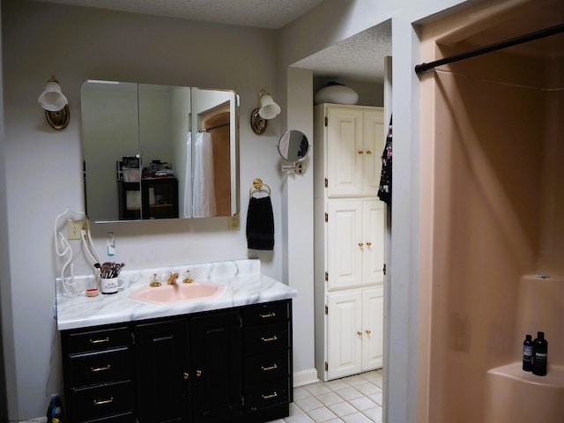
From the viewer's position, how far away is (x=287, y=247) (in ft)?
10.1

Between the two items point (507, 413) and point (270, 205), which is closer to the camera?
point (507, 413)

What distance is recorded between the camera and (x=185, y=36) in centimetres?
281

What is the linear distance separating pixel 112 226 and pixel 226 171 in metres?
0.79

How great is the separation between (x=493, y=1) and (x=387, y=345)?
1544 mm

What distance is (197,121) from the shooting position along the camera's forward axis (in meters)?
2.78

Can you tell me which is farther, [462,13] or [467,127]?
[467,127]

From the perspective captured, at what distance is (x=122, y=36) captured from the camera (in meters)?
2.65

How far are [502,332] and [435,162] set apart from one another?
989mm

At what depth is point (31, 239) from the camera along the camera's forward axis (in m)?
2.51

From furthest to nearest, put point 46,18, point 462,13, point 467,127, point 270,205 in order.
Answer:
point 270,205 > point 46,18 > point 467,127 > point 462,13

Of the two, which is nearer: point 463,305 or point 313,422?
point 463,305

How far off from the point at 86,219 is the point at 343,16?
185 centimetres

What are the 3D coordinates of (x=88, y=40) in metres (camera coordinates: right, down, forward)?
(-1.13, -0.99, 2.57)

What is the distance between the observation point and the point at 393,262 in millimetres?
2004

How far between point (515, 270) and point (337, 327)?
1.36 meters

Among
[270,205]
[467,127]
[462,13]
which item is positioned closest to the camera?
[462,13]

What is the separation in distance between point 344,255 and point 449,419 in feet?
4.62

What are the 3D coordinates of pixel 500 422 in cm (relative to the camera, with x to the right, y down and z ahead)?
(104, 101, 210)

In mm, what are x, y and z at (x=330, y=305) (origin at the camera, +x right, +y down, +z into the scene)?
(347, 679, 3191)

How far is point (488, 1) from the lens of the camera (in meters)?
1.58

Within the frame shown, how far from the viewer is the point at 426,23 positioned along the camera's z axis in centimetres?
185

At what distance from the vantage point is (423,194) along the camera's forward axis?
1876 mm
